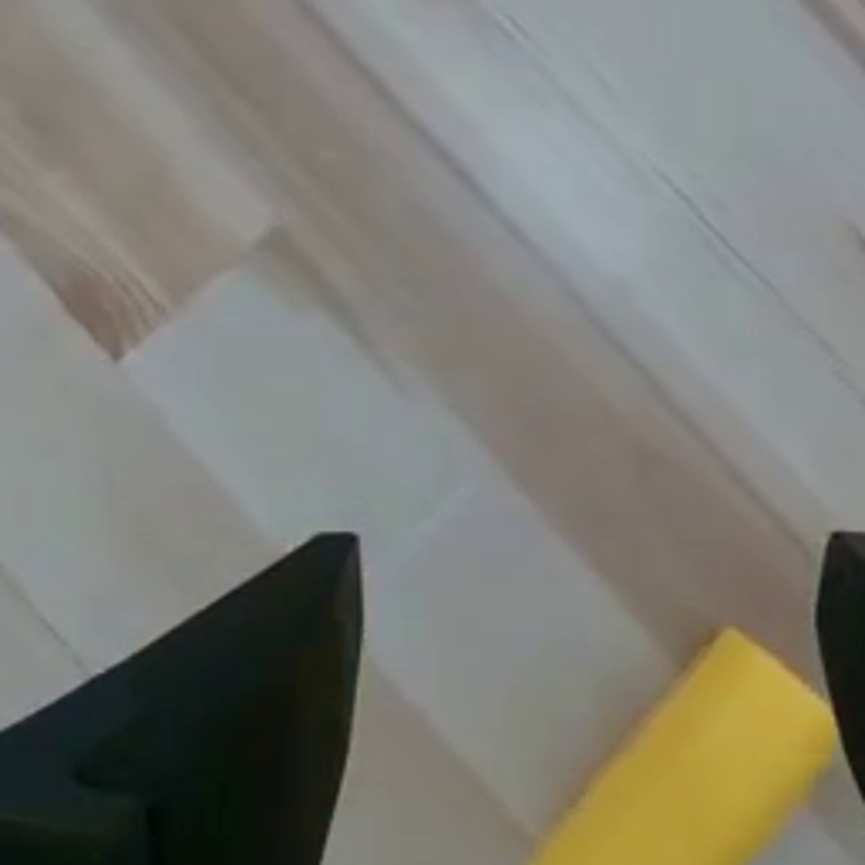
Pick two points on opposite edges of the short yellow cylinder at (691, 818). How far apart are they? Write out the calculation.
Actual size ≈ 2.8 cm
Opposite edges: (616, 754), (744, 863)
Size in pixels = sqrt((744 - 616)^2 + (863 - 754)^2) = 168 px
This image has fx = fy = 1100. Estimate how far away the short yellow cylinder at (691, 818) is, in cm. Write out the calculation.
Depth = focal length * actual size / size in pixels = 1100 * 2.8 / 168 = 18.3 cm
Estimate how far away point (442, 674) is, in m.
0.218
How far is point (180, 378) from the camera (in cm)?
22.2
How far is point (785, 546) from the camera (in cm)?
22.1
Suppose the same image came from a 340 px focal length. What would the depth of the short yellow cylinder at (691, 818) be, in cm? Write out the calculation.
Depth = focal length * actual size / size in pixels = 340 * 2.8 / 168 = 5.7 cm
